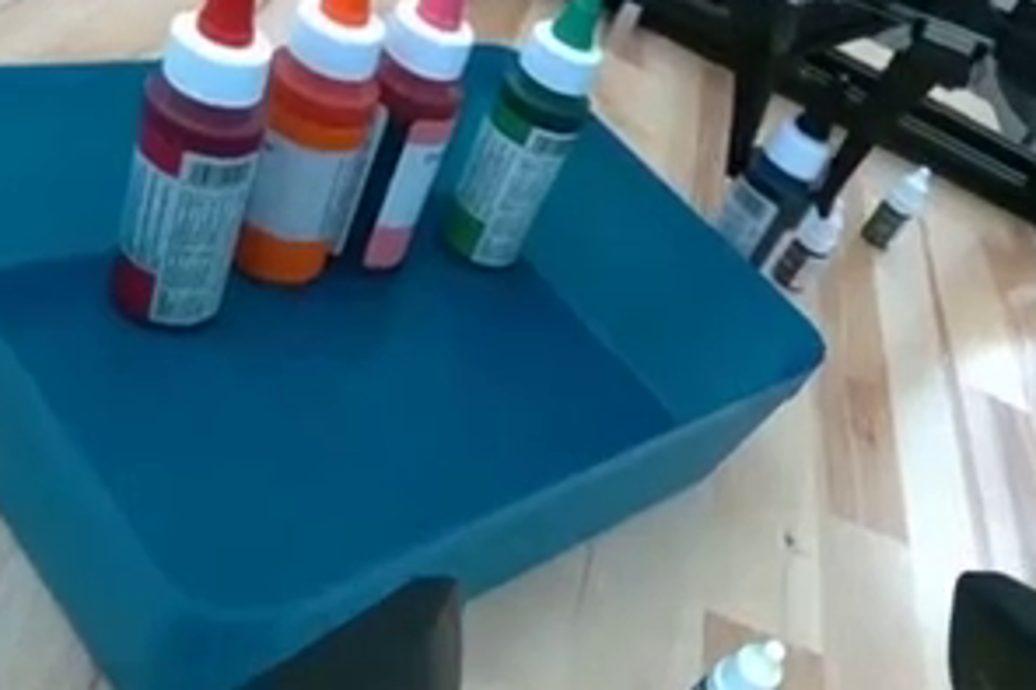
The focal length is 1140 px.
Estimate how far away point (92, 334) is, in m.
0.350
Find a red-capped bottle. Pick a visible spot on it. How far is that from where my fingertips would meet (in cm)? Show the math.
Where the fingertips would meet: pixel (719, 633), depth ≈ 11.0 cm
Red-capped bottle: pixel (190, 190), depth ≈ 32.5 cm
Forward = object depth - fingertip depth = 32.5 - 11.0 = 21.5 cm
Right of the fingertips ≈ -13.2 cm
Down from the fingertips ≈ -8.9 cm
Distance = sqrt(forward^2 + right^2 + down^2) = sqrt(21.5^2 + (-13.2)^2 + (-8.9)^2) = 26.8 cm
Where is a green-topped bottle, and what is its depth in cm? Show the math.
Position in the image: (523, 138)
Edge pixels: (495, 99), (571, 136)
Span in pixels = sqrt((571 - 495)^2 + (136 - 99)^2) = 85 px
Real span ≈ 3.1 cm
Distance from the camera = focal length * real span / span in pixels = 1140 * 3.1 / 85 = 41.6 cm
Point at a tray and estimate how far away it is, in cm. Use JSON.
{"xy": [407, 425], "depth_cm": 38.4}
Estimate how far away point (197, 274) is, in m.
0.350
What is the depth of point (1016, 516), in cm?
51.1
